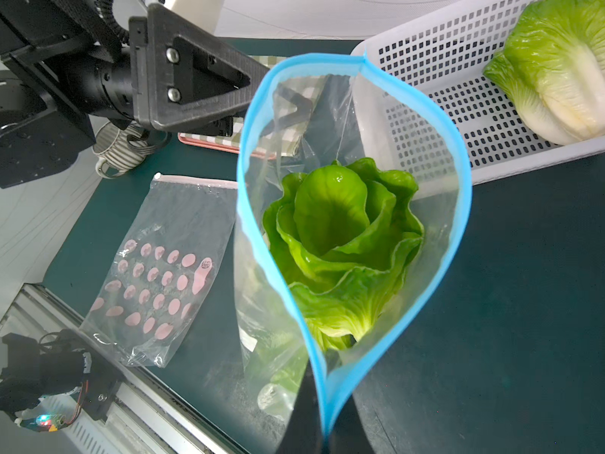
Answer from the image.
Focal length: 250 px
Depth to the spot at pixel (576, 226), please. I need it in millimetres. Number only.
311
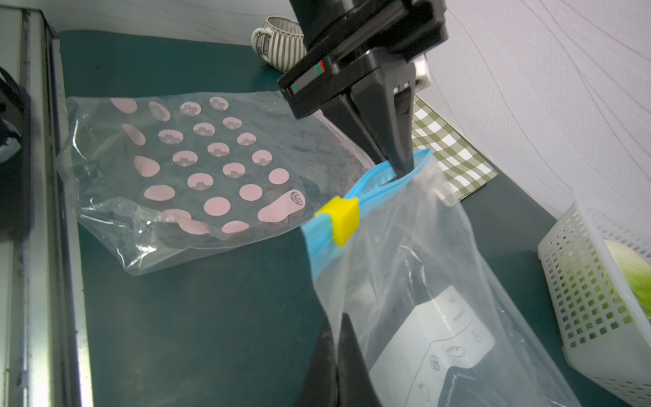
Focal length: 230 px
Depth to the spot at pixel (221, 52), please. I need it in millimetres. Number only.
485
